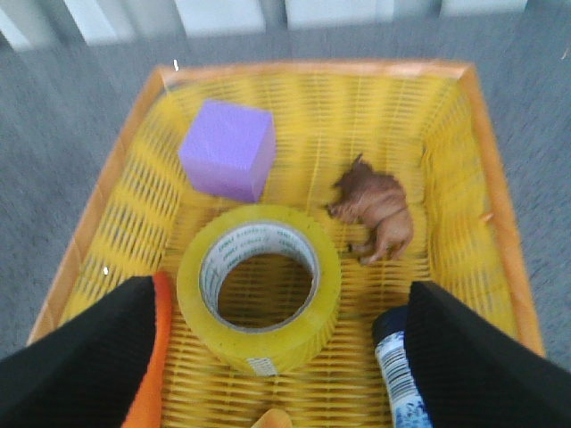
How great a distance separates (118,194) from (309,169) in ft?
0.535

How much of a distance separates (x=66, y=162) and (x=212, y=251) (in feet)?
0.769

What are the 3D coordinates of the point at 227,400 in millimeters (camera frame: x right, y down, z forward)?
(-38, 133, 299)

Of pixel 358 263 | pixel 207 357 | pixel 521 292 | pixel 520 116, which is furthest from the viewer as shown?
pixel 520 116

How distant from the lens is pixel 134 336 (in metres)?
0.099

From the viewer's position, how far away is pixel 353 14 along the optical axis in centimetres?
51.7

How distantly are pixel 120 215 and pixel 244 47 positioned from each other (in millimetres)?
279

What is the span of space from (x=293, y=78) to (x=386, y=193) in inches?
5.35

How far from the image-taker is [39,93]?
0.519 metres

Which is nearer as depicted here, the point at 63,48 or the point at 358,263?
the point at 358,263

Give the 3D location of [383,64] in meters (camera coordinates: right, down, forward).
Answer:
(0.087, -0.121, 0.383)

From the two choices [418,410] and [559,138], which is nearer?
[418,410]

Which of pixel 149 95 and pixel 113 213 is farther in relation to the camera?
pixel 149 95

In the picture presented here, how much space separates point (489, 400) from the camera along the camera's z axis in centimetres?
7.6

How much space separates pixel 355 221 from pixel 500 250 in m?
0.116

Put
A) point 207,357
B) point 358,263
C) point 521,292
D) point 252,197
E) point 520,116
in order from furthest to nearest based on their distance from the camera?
point 520,116
point 252,197
point 358,263
point 207,357
point 521,292

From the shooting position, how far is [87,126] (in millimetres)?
481

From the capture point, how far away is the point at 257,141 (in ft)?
1.139

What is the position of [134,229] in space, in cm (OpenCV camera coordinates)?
(-11.5, 2.0, 34.3)

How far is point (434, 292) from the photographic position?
10.5 centimetres

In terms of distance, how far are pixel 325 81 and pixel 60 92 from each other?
1.059 ft

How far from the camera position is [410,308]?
0.113 metres

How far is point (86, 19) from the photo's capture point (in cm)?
55.2
